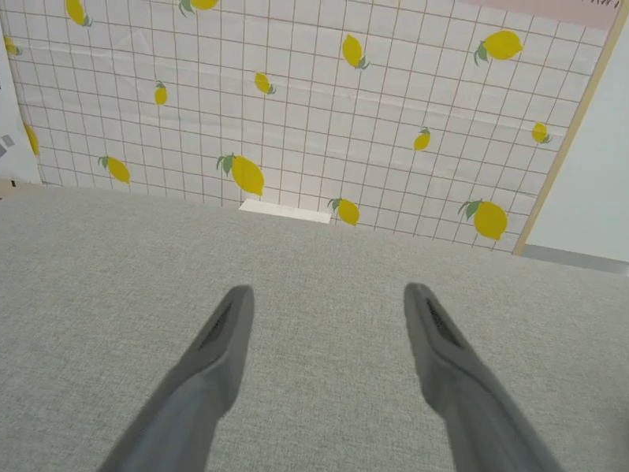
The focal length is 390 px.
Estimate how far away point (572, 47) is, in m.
0.718
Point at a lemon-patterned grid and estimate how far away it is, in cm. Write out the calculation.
Location: (325, 117)
Edge pixels: (12, 57), (564, 138)
Span in pixels = √((564 − 12)² + (138 − 57)²) = 558 px
True span ≈ 124.9 cm
Distance = focal length × true span ÷ span in pixels = 390 × 124.9 ÷ 558 = 87.3 cm
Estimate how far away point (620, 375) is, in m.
0.283
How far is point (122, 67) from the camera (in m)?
0.864
